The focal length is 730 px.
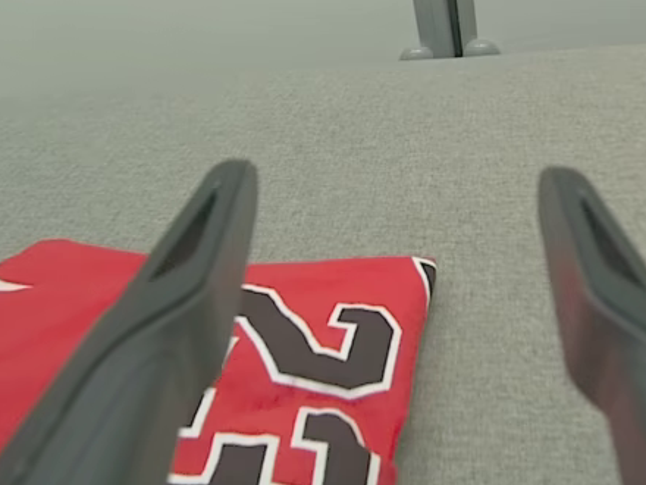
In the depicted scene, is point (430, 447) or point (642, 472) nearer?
point (642, 472)

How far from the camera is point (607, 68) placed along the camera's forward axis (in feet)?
1.338

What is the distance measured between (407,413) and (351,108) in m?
0.240

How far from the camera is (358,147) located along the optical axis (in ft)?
1.257

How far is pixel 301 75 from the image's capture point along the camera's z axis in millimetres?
486

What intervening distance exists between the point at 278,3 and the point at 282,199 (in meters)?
0.482

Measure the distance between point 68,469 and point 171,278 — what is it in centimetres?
2.5

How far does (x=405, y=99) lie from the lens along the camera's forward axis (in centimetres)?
41.9

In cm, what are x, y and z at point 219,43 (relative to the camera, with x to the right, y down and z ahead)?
(-12.0, -23.2, 82.8)

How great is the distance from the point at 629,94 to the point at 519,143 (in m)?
0.078

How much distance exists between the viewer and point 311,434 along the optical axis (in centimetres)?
21.4

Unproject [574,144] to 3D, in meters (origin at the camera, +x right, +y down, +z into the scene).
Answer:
(0.125, -0.048, 0.342)

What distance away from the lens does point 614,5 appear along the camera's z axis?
679 mm

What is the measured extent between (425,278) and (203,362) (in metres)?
0.188

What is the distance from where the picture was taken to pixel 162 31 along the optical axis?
2.751 feet

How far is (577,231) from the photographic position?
90 mm

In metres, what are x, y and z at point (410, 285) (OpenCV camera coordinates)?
(0.032, 0.015, 0.262)

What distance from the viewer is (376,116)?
40.9 centimetres

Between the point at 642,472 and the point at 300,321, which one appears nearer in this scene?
the point at 642,472

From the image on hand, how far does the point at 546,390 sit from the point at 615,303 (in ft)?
0.557
